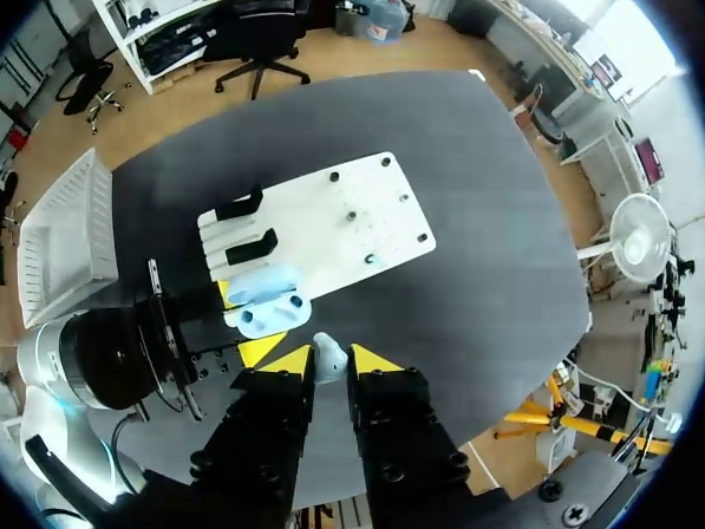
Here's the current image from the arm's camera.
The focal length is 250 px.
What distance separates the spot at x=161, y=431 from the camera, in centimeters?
23.6 centimetres
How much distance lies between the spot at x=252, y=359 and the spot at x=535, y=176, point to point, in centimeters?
58.8 centimetres
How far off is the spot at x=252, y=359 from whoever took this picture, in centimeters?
15.3 centimetres
